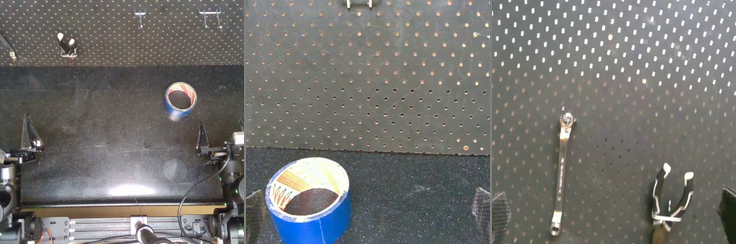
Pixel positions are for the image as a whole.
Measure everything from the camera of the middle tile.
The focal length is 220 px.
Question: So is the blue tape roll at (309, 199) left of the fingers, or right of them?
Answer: left

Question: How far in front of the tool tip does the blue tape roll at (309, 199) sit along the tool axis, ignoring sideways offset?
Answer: 0.130 m

